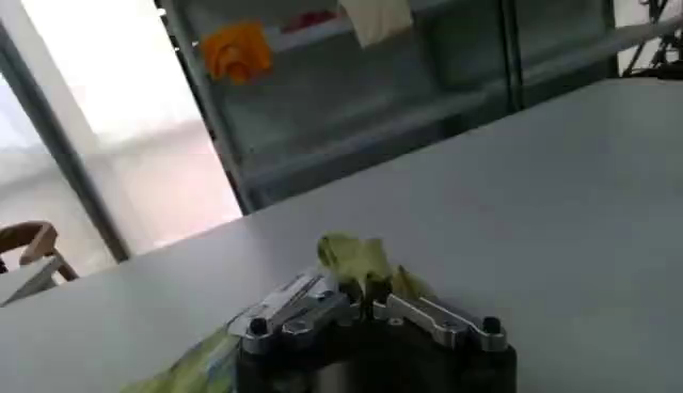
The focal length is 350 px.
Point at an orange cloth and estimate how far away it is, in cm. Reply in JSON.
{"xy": [237, 49], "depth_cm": 99.1}
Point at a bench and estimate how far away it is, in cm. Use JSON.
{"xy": [512, 202], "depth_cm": 38.3}
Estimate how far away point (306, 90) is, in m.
1.447
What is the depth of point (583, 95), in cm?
66.3
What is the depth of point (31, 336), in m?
0.426
